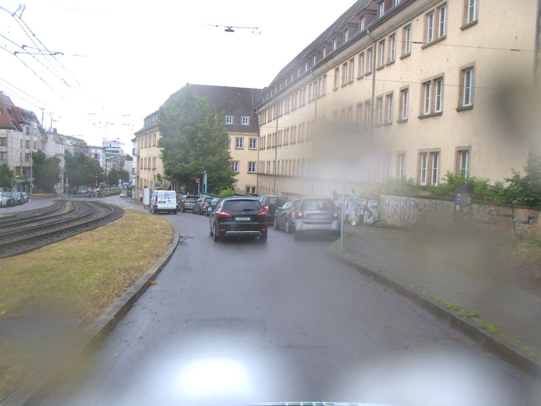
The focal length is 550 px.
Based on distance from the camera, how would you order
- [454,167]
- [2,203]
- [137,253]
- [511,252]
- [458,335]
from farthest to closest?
1. [2,203]
2. [454,167]
3. [137,253]
4. [511,252]
5. [458,335]

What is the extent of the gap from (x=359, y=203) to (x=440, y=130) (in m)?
6.29

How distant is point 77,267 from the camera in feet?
33.0

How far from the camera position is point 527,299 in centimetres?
705

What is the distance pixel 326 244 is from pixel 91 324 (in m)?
10.7

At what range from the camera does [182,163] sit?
64.1m

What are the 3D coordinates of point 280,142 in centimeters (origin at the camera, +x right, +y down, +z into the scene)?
(133, -782, 7447)

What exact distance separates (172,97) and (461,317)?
70269 millimetres

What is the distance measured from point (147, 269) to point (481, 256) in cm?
634

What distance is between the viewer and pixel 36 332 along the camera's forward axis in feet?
18.8

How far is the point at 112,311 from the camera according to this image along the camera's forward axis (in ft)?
22.3

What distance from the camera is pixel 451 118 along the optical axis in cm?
2807

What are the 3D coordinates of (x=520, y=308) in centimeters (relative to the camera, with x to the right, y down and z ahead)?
(304, 121, 655)

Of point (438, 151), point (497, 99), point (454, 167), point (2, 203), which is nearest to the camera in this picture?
point (497, 99)

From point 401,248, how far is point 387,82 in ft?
80.7

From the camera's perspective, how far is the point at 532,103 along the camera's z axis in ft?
70.9

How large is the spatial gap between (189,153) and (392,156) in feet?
111

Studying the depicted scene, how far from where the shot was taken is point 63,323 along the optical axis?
19.8ft

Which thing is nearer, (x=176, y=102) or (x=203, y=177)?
(x=203, y=177)

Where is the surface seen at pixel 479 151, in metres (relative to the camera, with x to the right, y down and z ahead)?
(9.84, -2.31, 25.38)

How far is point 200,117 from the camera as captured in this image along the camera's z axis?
66456 mm

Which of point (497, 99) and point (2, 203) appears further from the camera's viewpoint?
point (2, 203)

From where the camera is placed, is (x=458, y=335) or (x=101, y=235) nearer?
(x=458, y=335)
